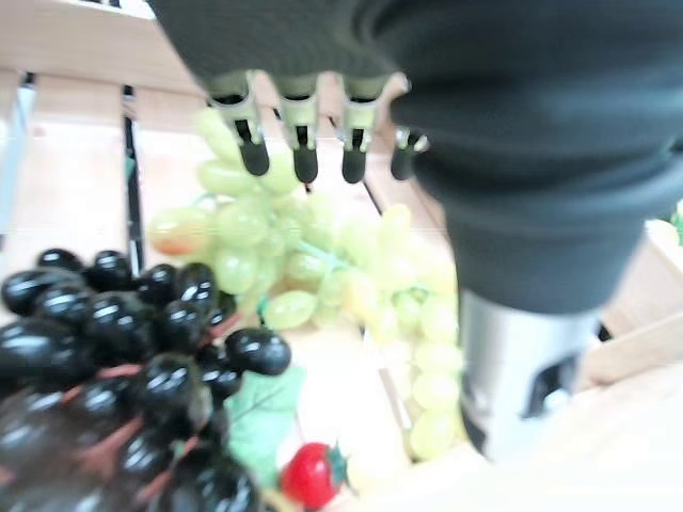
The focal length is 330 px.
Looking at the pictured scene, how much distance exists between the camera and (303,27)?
0.059 meters

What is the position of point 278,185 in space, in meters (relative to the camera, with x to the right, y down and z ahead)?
(-0.041, -0.052, 0.194)

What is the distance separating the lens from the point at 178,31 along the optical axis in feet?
0.223

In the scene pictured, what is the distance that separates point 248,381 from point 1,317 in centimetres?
11.1

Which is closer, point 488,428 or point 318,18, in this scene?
point 318,18

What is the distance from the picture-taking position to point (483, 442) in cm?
8.7

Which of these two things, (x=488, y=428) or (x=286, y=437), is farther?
(x=286, y=437)

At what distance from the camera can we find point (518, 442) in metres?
0.084

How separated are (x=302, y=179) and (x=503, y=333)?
138mm

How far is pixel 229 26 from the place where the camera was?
63 millimetres

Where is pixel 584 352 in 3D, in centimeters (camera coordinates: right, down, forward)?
(5.0, 1.6, 7.1)

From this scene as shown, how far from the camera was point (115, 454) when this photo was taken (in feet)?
0.325

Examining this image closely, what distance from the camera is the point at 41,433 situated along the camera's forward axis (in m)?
0.095

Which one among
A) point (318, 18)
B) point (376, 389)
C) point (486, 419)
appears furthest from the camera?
point (376, 389)

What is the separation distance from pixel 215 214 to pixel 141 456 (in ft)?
0.362

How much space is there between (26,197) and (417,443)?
265 mm

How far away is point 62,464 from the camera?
94 mm

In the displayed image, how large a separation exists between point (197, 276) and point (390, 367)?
0.123 meters

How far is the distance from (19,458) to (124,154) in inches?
8.08

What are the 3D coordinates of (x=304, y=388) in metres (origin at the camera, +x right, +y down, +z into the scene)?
(-0.024, 0.062, 0.183)

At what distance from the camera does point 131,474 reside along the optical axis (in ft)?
0.321

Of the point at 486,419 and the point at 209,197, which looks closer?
the point at 486,419

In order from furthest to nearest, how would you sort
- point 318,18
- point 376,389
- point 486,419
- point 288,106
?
point 376,389 > point 288,106 > point 486,419 > point 318,18
